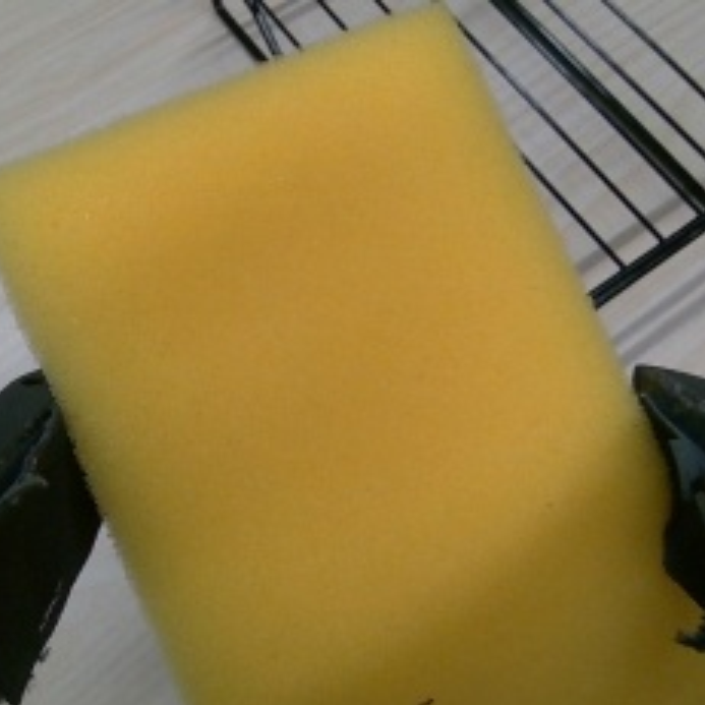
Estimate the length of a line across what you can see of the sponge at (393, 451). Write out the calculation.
Real size: about 6.6 cm
Opposite edges: (129, 568), (613, 355)
Size in pixels = sqrt((613 - 129)^2 + (568 - 355)^2) = 529 px
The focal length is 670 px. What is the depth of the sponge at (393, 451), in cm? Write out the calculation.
Depth = focal length * real size / size in pixels = 670 * 6.6 / 529 = 8.4 cm
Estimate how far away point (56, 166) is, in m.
0.077
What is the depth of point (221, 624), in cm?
7.6
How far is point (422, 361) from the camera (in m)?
0.080
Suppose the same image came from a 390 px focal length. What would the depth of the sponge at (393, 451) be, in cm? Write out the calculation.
Depth = focal length * real size / size in pixels = 390 * 6.6 / 529 = 4.9 cm
